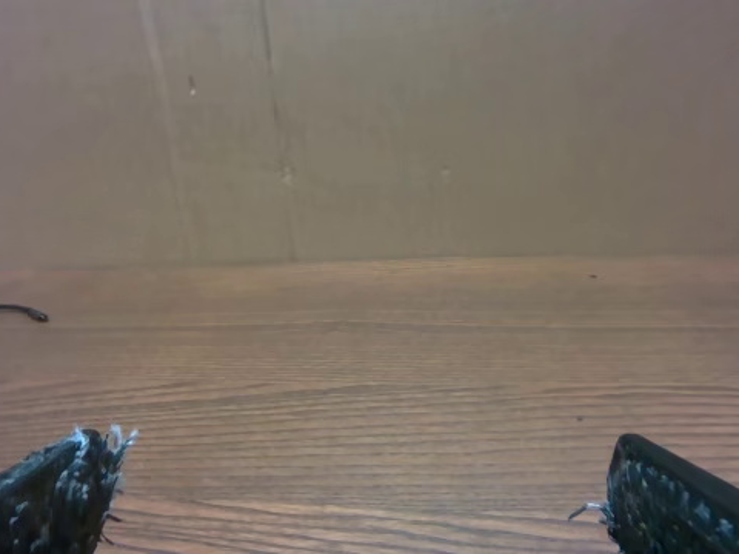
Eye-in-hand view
measured depth of the point at <476, 128>: 56.8 cm.
farther from camera (the point at <573, 343> vs the point at <117, 316>): The point at <117, 316>.
camera-to-point at <277, 251> distance: 66.0 cm.
